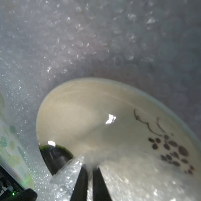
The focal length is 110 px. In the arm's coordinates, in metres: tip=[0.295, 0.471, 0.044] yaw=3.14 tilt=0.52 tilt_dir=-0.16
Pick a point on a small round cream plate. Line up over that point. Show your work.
Small round cream plate: pixel (90, 118)
Spot straight below the gripper: (102, 147)
Offset right in the picture ≈ -0.006 m
Offset up in the picture ≈ 0.038 m
Picture right, in the arm's axes = (cos(yaw), sin(yaw)) = (cos(3.14), sin(3.14)) = (-1.000, 0.002)
Picture up, in the arm's axes = (-sin(yaw), cos(yaw)) = (-0.002, -1.000)
Move = offset right · picture right + offset up · picture up = -0.006 · (-1.000, 0.002) + 0.038 · (-0.002, -1.000) = (0.006, -0.038) m
Target = tip + move = (0.295, 0.471) + (0.006, -0.038) = (0.301, 0.433) m
Distance to move = √(0.006² + (-0.038)²) = 0.038 m
Lined up before the move (within 0.02 m)? 0.038 ≥ 0.02, so no
